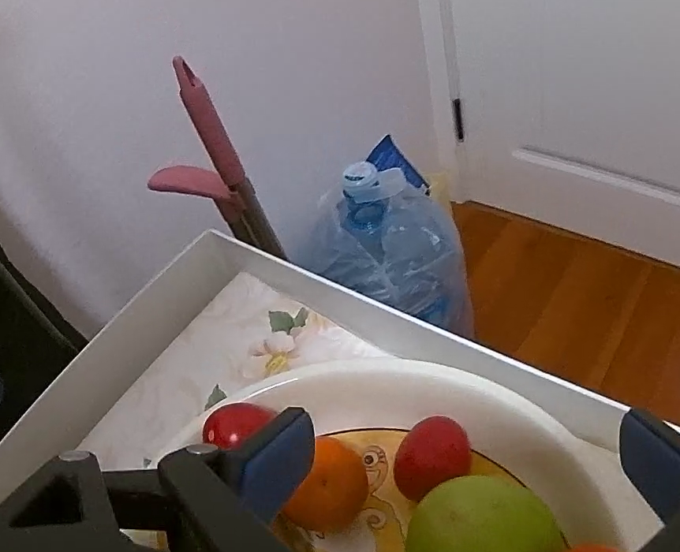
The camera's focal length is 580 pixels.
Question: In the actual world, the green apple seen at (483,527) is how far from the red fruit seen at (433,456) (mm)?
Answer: 47 mm

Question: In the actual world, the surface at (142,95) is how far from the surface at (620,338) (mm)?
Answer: 978 mm

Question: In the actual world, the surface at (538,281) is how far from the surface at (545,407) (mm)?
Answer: 1087 mm

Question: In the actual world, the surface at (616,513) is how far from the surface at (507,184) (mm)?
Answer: 1241 mm

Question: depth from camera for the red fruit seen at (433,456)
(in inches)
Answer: That's 8.2 in.

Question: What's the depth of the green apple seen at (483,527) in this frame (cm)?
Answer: Roughly 16.2 cm from the viewpoint.

